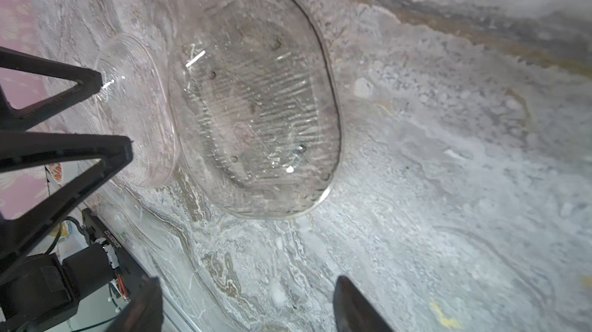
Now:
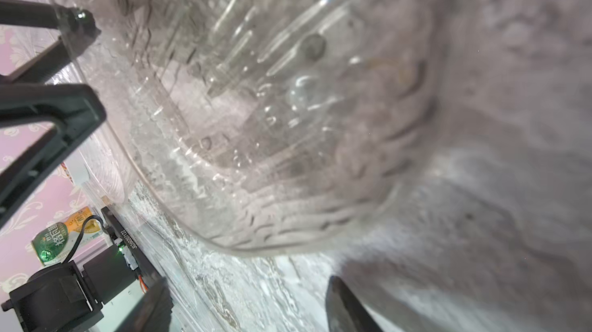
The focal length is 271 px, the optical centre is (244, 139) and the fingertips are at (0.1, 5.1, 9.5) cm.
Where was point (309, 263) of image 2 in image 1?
[321, 211]
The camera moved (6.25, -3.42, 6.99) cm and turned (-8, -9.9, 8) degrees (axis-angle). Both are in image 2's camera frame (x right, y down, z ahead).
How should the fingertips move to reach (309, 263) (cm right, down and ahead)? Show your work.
Match in image 1: (321, 211)
Lens distortion: small
With the camera's turn undone = (321, 211) rotated by (8, 9.9, -8) degrees = (379, 160)
Shift in y = 160 - 263 = -103 px
Pixels from centre = 160 - 139 = 21 px
Depth = (focal length · move down - pixels from centre · move ahead) / shift = (271 · (-3.42) - 21 · 6.99) / (-103) = (-926.82 - 146.79) / (-103) = -1073.61 / (-103) = 10.4 cm
Right of the camera ≈ 2.5 cm
Down from the camera ≈ 4.4 cm
Offset = (right, down, depth) - fingertips = (2.5, 4.4, 10.4) - (0.1, 5.1, 9.5) = (2.4, -0.7, 0.9) cm
Between the fingers? maybe
